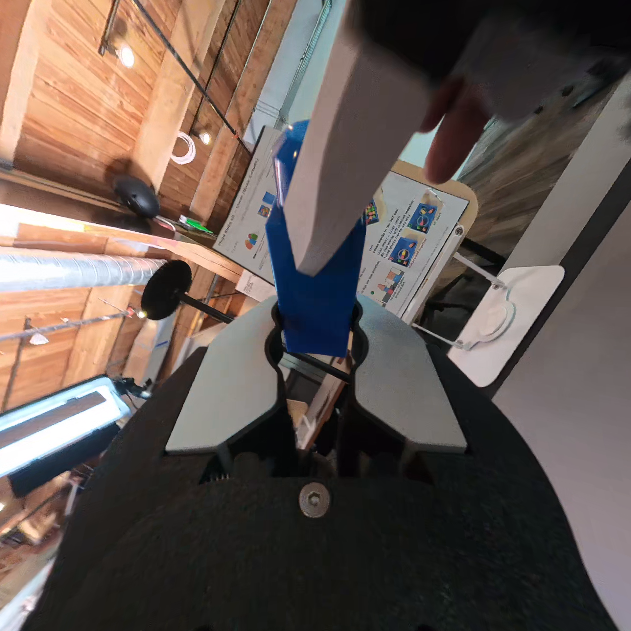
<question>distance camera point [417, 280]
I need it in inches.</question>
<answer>18.0</answer>
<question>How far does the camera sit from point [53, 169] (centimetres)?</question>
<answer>216.3</answer>
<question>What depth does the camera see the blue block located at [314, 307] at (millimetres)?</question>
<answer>109</answer>
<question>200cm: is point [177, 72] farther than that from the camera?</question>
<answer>yes</answer>
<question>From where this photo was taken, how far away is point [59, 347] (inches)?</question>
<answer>118.6</answer>
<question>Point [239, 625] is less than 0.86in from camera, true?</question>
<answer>no</answer>
